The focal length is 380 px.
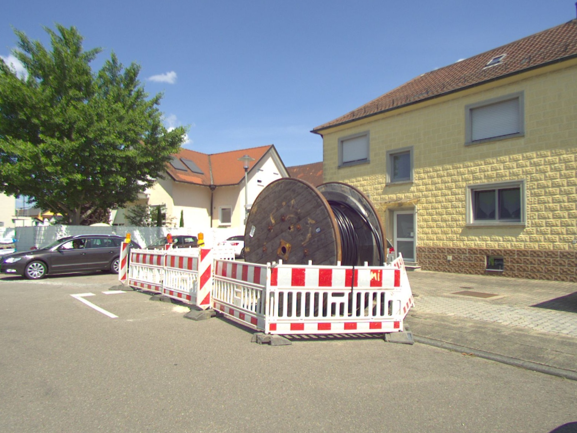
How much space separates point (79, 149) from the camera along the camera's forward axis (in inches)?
622

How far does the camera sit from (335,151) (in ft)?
63.2

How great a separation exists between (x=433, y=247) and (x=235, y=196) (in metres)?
16.4

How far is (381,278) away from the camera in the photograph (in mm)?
5625

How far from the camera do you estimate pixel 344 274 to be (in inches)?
222

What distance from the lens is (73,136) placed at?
18797 millimetres

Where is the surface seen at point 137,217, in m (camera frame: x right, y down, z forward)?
(-9.42, 0.05, 23.45)

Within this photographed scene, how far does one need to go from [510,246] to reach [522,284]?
1831 millimetres

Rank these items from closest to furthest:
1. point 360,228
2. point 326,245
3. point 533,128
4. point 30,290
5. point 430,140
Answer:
1. point 326,245
2. point 360,228
3. point 30,290
4. point 533,128
5. point 430,140

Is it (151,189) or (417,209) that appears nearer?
(417,209)

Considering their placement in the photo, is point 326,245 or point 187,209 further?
point 187,209

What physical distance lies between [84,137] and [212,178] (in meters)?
14.0

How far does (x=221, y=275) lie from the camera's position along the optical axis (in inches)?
268

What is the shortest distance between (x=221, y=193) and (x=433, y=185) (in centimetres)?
1731

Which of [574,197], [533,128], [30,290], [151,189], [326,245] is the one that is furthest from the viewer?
[151,189]

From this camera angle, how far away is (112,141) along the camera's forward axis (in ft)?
51.6

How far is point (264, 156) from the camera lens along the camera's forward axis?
30961 millimetres

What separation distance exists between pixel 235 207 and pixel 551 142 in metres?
19.9

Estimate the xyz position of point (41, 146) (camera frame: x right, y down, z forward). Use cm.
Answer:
(-1001, -274, 1504)

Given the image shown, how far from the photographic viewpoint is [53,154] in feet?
55.1

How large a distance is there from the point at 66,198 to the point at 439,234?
16.2 meters

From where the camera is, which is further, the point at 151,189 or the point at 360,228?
the point at 151,189

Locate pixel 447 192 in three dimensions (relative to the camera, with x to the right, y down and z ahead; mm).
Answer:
(5989, -871, 14904)
